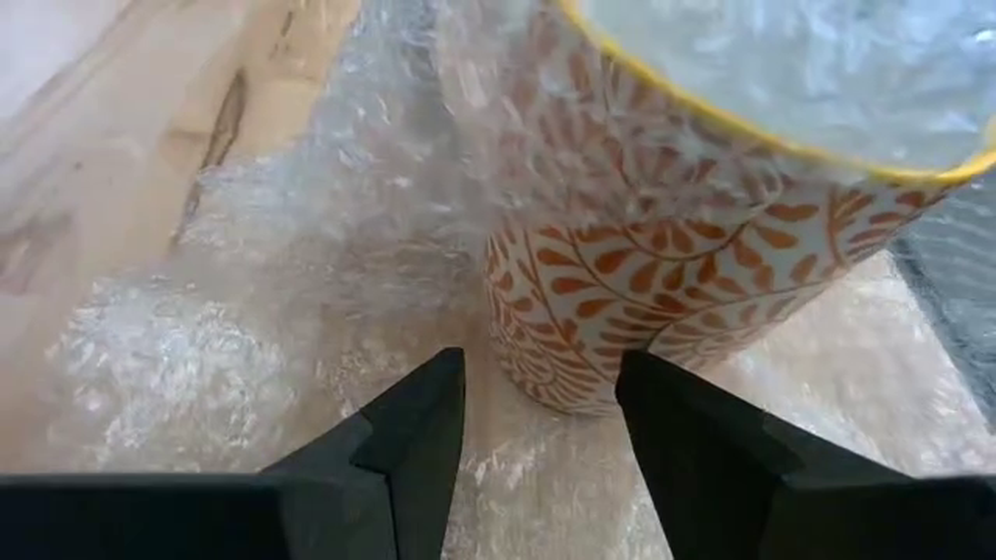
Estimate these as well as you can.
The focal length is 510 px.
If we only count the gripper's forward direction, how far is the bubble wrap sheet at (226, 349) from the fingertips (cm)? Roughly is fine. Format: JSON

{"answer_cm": 3}

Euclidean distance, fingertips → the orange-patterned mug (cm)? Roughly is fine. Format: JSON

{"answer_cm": 4}

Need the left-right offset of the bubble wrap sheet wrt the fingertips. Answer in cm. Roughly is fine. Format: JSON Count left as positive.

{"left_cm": 9}

